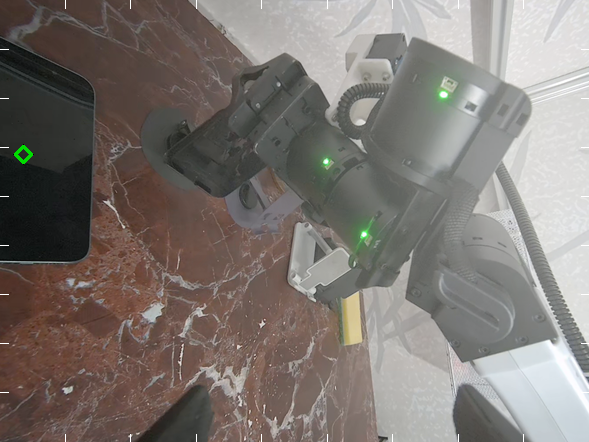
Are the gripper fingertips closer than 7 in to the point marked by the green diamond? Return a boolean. False
